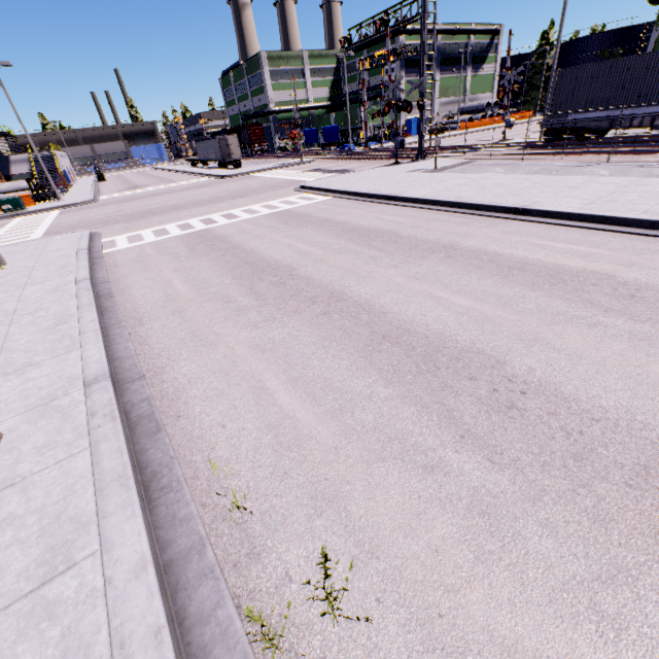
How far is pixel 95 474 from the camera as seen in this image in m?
3.38

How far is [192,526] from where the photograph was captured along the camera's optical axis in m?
3.02

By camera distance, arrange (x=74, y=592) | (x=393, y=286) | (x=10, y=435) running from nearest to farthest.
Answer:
1. (x=74, y=592)
2. (x=10, y=435)
3. (x=393, y=286)

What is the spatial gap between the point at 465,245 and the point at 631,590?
24.9ft

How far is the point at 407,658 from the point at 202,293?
7405mm

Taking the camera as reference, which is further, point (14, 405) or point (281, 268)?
point (281, 268)

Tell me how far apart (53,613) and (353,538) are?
2277 mm

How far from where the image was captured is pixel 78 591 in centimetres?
250

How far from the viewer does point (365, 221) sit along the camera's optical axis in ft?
39.0

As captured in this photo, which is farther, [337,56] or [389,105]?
[337,56]

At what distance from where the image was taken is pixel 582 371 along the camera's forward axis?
4.22 m

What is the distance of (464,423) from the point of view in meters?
3.73

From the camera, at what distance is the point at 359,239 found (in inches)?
400

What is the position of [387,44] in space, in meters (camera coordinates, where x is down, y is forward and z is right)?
(-17.88, 20.69, 3.65)

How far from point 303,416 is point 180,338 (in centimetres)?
335

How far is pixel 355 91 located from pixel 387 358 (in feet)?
221

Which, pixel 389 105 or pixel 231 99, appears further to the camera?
pixel 231 99

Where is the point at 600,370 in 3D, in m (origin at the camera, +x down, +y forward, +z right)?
(0.52, 4.20, 3.45)

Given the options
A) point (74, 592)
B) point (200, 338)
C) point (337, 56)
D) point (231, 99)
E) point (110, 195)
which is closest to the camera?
point (74, 592)

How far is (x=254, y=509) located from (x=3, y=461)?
3010mm

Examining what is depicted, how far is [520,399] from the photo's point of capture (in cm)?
395

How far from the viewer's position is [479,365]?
4.55 metres

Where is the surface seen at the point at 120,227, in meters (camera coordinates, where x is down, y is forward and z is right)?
(-5.23, 16.81, -10.64)
